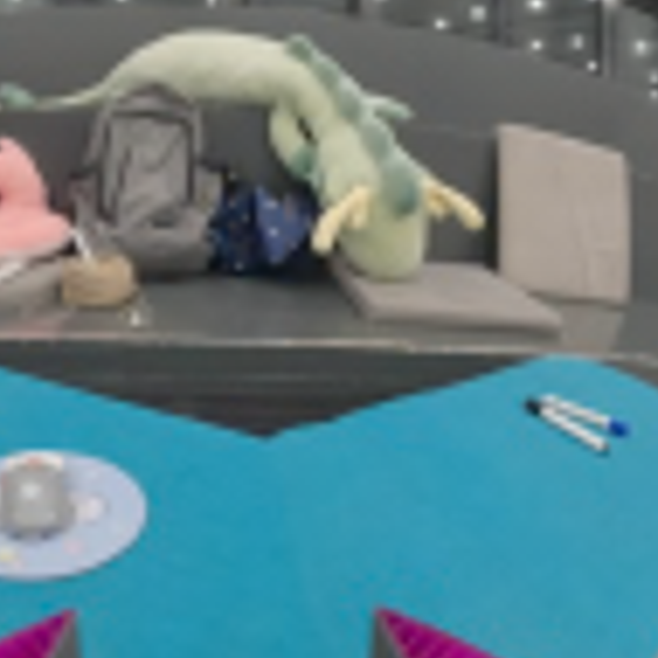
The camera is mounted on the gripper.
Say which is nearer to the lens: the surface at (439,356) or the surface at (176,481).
surface at (176,481)
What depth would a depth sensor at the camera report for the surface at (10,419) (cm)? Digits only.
64.0
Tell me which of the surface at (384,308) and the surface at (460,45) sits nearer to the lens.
surface at (384,308)
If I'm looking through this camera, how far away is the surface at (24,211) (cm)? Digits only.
130.0
